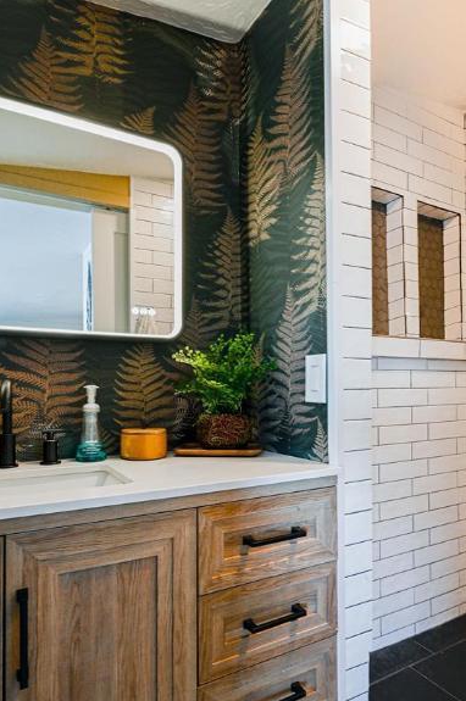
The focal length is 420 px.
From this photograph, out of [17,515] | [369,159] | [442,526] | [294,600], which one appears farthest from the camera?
[442,526]

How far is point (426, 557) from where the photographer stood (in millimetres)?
1926

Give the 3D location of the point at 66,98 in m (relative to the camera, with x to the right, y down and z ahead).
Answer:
(-0.54, -0.81, 1.44)

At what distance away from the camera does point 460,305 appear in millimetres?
2231

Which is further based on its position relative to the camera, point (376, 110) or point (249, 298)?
point (376, 110)

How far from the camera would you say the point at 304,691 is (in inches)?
39.3

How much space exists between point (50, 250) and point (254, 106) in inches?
36.8

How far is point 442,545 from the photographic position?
1.99 m

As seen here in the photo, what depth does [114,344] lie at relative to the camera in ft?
4.71

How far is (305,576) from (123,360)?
883mm

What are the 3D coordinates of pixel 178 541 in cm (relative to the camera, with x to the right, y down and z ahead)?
(-12, 42, 88)

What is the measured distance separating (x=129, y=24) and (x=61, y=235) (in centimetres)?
83

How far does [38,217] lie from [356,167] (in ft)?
3.20

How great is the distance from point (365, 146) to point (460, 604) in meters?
2.16

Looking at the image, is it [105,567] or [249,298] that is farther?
[249,298]

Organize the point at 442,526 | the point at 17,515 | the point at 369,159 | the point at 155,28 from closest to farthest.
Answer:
the point at 17,515
the point at 369,159
the point at 155,28
the point at 442,526

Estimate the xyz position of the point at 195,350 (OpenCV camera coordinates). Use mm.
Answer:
(-137, 7, 1543)

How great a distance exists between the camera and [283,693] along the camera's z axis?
99 cm

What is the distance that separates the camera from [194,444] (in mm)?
1429

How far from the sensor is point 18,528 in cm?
74

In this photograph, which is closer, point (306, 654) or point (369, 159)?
point (306, 654)

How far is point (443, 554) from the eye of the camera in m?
1.99

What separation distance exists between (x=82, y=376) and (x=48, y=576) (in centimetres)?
71
